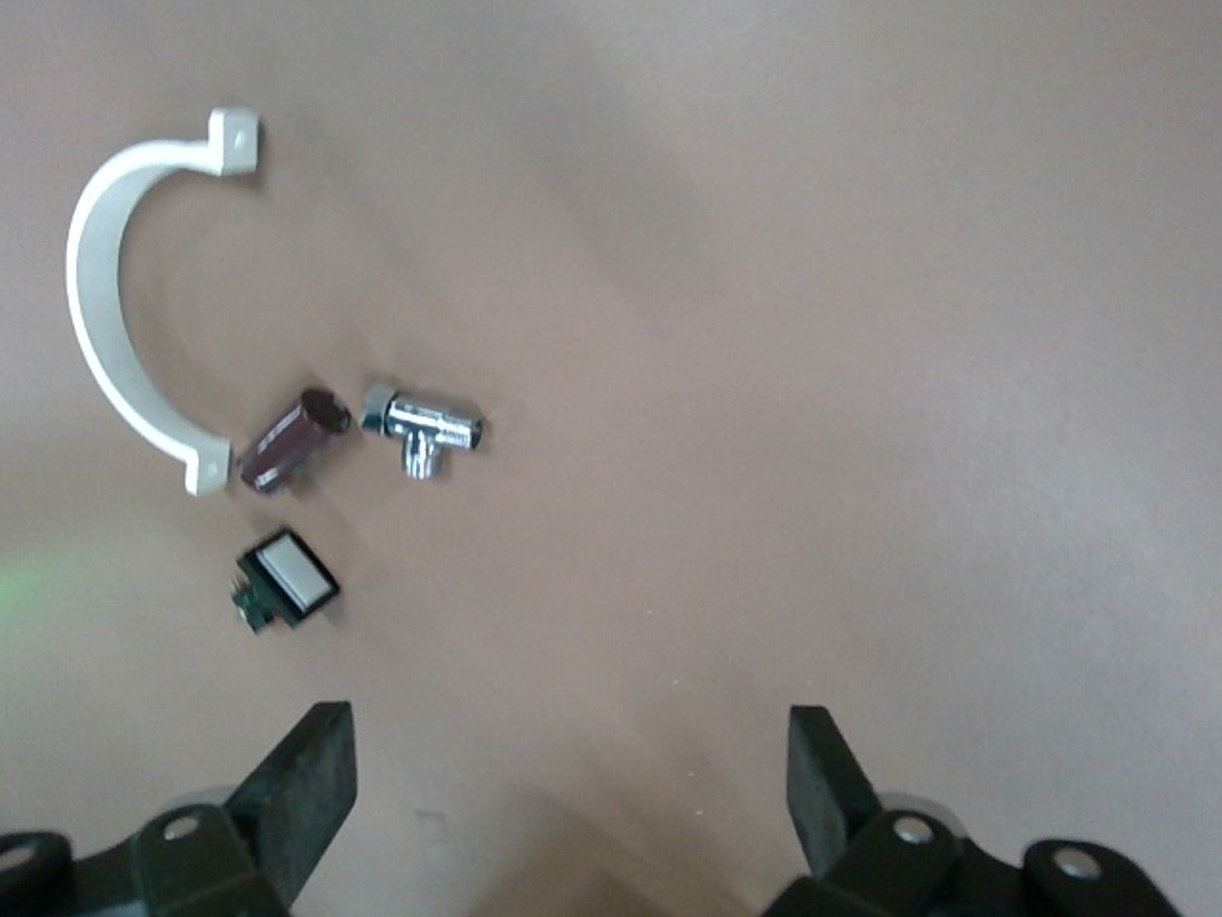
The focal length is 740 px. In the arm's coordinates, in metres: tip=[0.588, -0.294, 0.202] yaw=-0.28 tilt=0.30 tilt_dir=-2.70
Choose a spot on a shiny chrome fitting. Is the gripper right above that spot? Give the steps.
Shiny chrome fitting: at (424, 428)
Going straight down, the gripper lands at: (691, 476)
Gap right in the image ≈ -0.128 m
Gap up in the image ≈ 0.023 m
Image right, in the arm's axes = (cos(yaw), sin(yaw)) = (cos(-0.28), sin(-0.28)) = (0.961, -0.276)
Image up, in the arm's axes = (-sin(yaw), cos(yaw)) = (0.276, 0.961)
Move = gap right * image right + gap up * image up = -0.128 * (0.961, -0.276) + 0.023 * (0.276, 0.961) = (-0.117, 0.057) m
New position = tip + move = (0.588, -0.294) + (-0.117, 0.057) = (0.471, -0.237) m
Distance to move = sqrt((-0.117)^2 + 0.057^2) = 0.130 m
Lined up (within 0.02 m)? 0.130 >= 0.02, so no
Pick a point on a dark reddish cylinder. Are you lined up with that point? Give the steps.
Dark reddish cylinder: at (287, 440)
Going straight down, the gripper lands at: (691, 476)
Gap right in the image ≈ -0.204 m
Gap up in the image ≈ 0.016 m
Image right, in the arm's axes = (cos(yaw), sin(yaw)) = (cos(-0.28), sin(-0.28)) = (0.961, -0.276)
Image up, in the arm's axes = (-sin(yaw), cos(yaw)) = (0.276, 0.961)
Move = gap right * image right + gap up * image up = -0.204 * (0.961, -0.276) + 0.016 * (0.276, 0.961) = (-0.192, 0.072) m
New position = tip + move = (0.588, -0.294) + (-0.192, 0.072) = (0.396, -0.222) m
Distance to move = sqrt((-0.192)^2 + 0.072^2) = 0.205 m
Lined up (within 0.02 m)? 0.205 >= 0.02, so no
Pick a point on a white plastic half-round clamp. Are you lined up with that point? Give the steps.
White plastic half-round clamp: at (98, 287)
Going straight down, the gripper lands at: (691, 476)
Gap right in the image ≈ -0.320 m
Gap up in the image ≈ 0.092 m
Image right, in the arm's axes = (cos(yaw), sin(yaw)) = (cos(-0.28), sin(-0.28)) = (0.961, -0.276)
Image up, in the arm's axes = (-sin(yaw), cos(yaw)) = (0.276, 0.961)
Move = gap right * image right + gap up * image up = -0.320 * (0.961, -0.276) + 0.092 * (0.276, 0.961) = (-0.282, 0.177) m
New position = tip + move = (0.588, -0.294) + (-0.282, 0.177) = (0.306, -0.117) m
Distance to move = sqrt((-0.282)^2 + 0.177^2) = 0.333 m
Lined up (within 0.02 m)? 0.333 >= 0.02, so no
